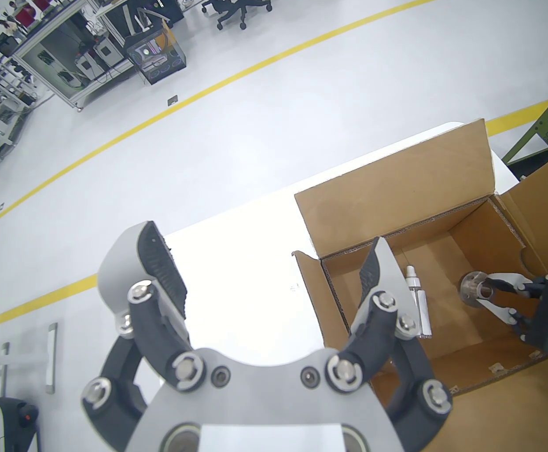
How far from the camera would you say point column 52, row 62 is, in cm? 223.2 cm or so.
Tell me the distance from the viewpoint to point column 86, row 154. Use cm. Roughly 213.7 cm.
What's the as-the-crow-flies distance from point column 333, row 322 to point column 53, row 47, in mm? Close to 4083 mm.
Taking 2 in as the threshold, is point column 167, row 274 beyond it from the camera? yes
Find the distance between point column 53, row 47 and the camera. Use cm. Close to 216.8 cm.
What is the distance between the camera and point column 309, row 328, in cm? I'd estimate 47.2 cm.
